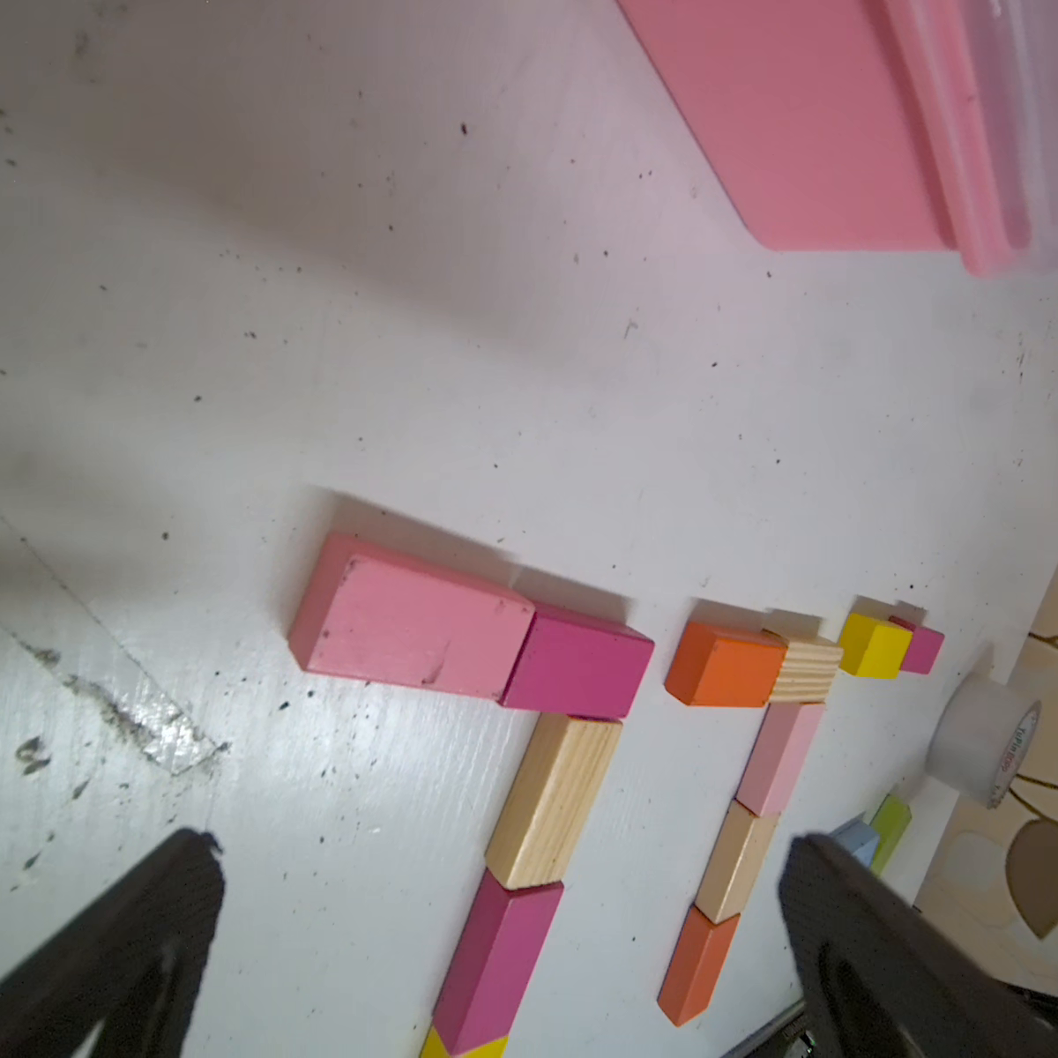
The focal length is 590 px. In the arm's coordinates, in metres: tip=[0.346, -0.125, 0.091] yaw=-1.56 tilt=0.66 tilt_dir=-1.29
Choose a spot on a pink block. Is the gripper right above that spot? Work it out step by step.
Pink block: at (405, 622)
Spot straight below the gripper: (353, 689)
Error right in the image ≈ 0.013 m
Error up in the image ≈ 0.013 m
Image right, in the arm's axes = (cos(yaw), sin(yaw)) = (cos(-1.56), sin(-1.56)) = (0.011, -1.000)
Image up, in the arm's axes = (-sin(yaw), cos(yaw)) = (1.000, 0.011)
Move = error right × image right + error up × image up = 0.013 × (0.011, -1.000) + 0.013 × (1.000, 0.011) = (0.013, -0.013) m
Goal = tip + move = (0.346, -0.125) + (0.013, -0.013) = (0.359, -0.138) m
Distance to move = √(0.013² + (-0.013)²) = 0.018 m
Lined up (within 0.02 m)? 0.018 < 0.02, so yes
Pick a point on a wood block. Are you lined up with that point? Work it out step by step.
Wood block: at (569, 751)
Spot straight below the gripper: (353, 689)
Error right in the image ≈ 0.071 m
Error up in the image ≈ -0.049 m
Image right, in the arm's axes = (cos(yaw), sin(yaw)) = (cos(-1.56), sin(-1.56)) = (0.011, -1.000)
Image up, in the arm's axes = (-sin(yaw), cos(yaw)) = (1.000, 0.011)
Move = error right × image right + error up × image up = 0.071 × (0.011, -1.000) + (-0.049) × (1.000, 0.011) = (-0.048, -0.072) m
Goal = tip + move = (0.346, -0.125) + (-0.048, -0.072) = (0.298, -0.197) m
Distance to move = √((-0.048)² + (-0.072)²) = 0.087 m
Lined up (within 0.02 m)? 0.087 ≥ 0.02, so no
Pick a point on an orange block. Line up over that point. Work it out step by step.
Orange block: at (728, 663)
Spot straight below the gripper: (353, 689)
Error right in the image ≈ 0.156 m
Error up in the image ≈ -0.045 m (as if seen from straight overhead; perspective puts the point's pixel above the landing spot)
Image right, in the arm's axes = (cos(yaw), sin(yaw)) = (cos(-1.56), sin(-1.56)) = (0.011, -1.000)
Image up, in the arm's axes = (-sin(yaw), cos(yaw)) = (1.000, 0.011)
Move = error right × image right + error up × image up = 0.156 × (0.011, -1.000) + (-0.045) × (1.000, 0.011) = (-0.043, -0.156) m
Goal = tip + move = (0.346, -0.125) + (-0.043, -0.156) = (0.303, -0.281) m
Distance to move = √((-0.043)² + (-0.156)²) = 0.162 m
Already lined up (within 0.02 m)? 0.162 ≥ 0.02, so no
